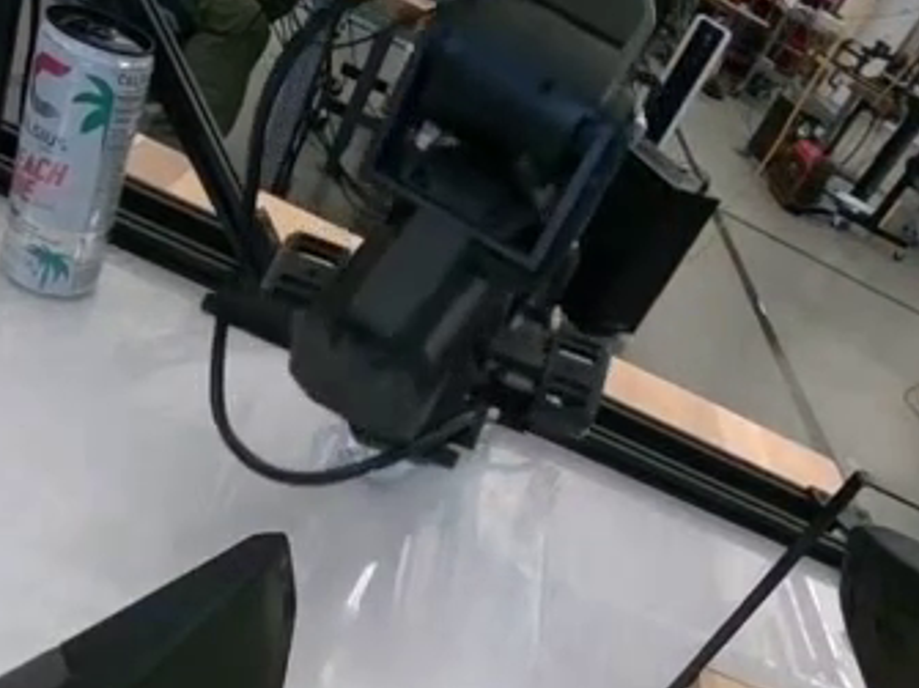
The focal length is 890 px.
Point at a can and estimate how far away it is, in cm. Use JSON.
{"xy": [91, 53], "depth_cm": 44.8}
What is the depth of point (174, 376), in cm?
52.5
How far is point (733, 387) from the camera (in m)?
3.040
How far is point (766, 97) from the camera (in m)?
5.070
